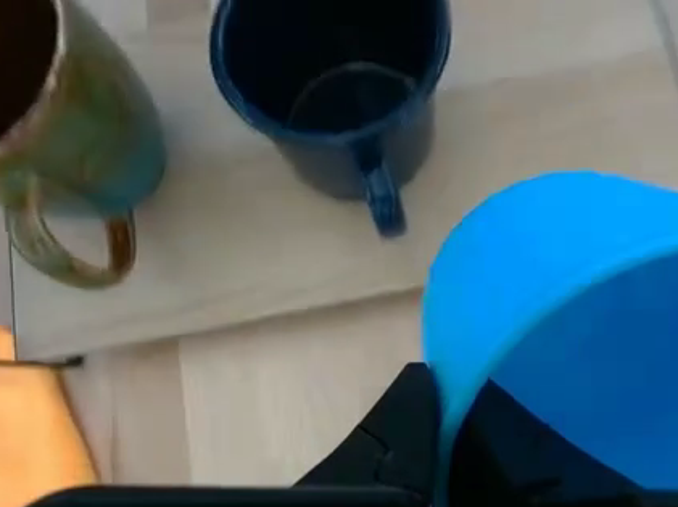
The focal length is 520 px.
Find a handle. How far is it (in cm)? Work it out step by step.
Position in the image: (382, 192)
Endpoints: (365, 143), (396, 235)
Apparent span = sqrt((396 - 365)^2 + (235 - 143)^2) = 97 px
True span ≈ 4.5 cm
Distance = focal length * true span / apparent span = 520 * 4.5 / 97 = 24.1 cm
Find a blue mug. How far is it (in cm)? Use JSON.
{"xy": [326, 65], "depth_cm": 29.5}
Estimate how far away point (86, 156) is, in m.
0.23
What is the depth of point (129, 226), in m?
0.28
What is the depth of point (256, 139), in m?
0.31
